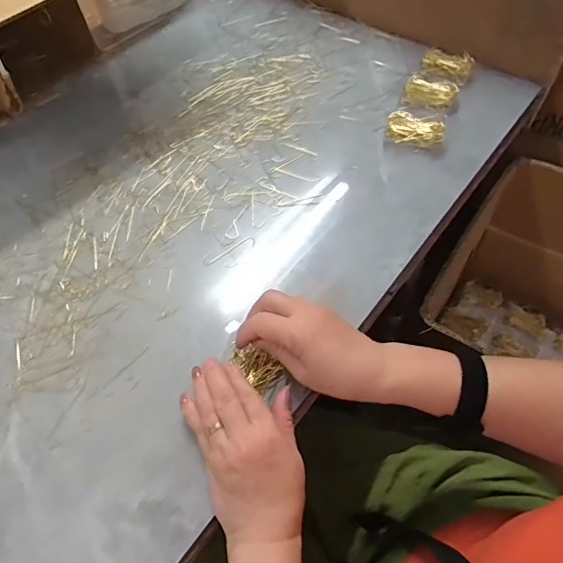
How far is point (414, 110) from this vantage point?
63.7 cm

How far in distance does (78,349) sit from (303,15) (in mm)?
667

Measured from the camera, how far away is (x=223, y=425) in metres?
0.37

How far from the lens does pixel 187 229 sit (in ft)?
1.77

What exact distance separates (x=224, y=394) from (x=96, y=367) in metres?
0.15

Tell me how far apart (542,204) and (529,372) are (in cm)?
45.0

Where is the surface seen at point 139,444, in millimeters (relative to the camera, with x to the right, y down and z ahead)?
(-126, 145, 404)

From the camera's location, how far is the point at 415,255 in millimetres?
506

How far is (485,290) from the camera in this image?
0.90 m

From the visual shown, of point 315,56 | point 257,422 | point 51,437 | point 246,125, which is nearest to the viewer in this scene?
point 257,422

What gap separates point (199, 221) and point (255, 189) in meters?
0.08

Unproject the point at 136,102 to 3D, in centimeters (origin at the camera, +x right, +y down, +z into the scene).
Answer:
(-21.9, -27.0, 68.8)

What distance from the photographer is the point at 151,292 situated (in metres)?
0.49

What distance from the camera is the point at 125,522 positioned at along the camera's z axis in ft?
1.22

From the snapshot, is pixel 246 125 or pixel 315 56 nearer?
pixel 246 125

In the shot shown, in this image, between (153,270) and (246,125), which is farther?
(246,125)

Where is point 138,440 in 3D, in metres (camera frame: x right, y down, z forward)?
(-0.127, 0.142, 0.406)

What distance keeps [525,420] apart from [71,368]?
41.0 cm

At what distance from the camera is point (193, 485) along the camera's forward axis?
0.38 meters

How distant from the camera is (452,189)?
54.4 centimetres

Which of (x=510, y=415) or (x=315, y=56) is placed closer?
(x=510, y=415)

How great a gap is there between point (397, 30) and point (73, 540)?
81.0 cm

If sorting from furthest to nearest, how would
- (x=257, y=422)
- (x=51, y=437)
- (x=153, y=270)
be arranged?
(x=153, y=270)
(x=51, y=437)
(x=257, y=422)
